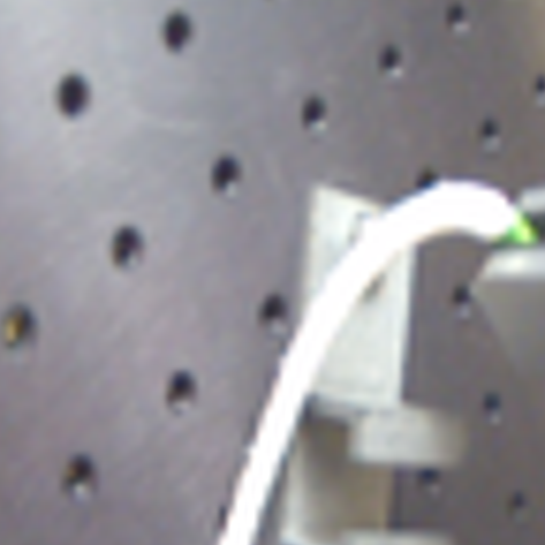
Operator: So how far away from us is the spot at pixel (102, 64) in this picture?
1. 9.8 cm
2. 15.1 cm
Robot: 2.
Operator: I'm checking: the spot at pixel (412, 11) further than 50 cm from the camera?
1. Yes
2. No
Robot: 2.
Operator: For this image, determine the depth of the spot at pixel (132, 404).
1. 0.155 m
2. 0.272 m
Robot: 1.
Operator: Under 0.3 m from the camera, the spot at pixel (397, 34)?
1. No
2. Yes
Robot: 2.
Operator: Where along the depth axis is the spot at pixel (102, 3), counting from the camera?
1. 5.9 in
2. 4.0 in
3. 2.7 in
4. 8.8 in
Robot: 1.
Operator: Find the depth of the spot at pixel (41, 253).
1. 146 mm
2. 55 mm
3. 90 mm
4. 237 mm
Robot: 1.
